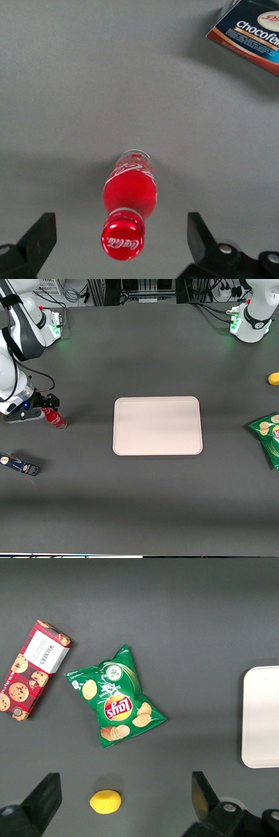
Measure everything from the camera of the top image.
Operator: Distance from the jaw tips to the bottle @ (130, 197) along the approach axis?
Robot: 3.4 cm
